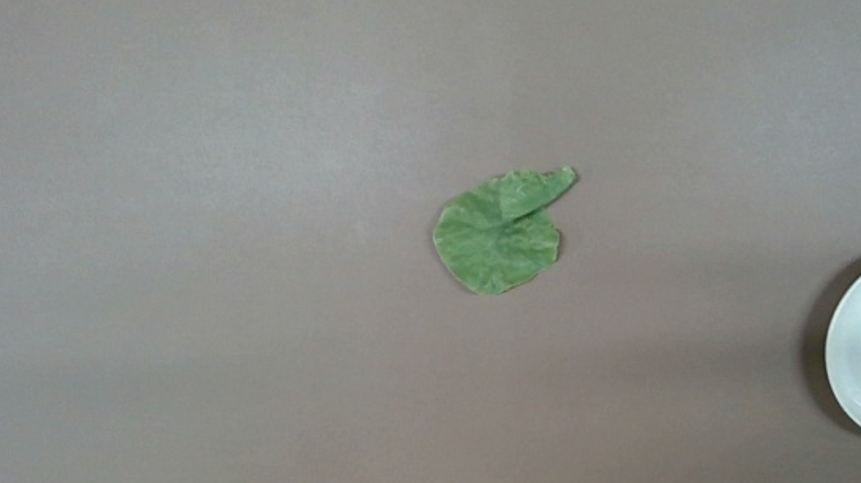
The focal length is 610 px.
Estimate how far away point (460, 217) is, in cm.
58.5
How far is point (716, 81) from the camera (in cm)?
55.9
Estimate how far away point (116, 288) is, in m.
0.611
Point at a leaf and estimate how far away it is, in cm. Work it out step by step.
Position in the image: (493, 235)
Opposite edges: (490, 179), (537, 274)
Size in pixels = √((537 - 490)² + (274 - 179)²) = 106 px
Actual size ≈ 10.1 cm
Depth = focal length · actual size / size in pixels = 610 · 10.1 / 106 = 58.1 cm
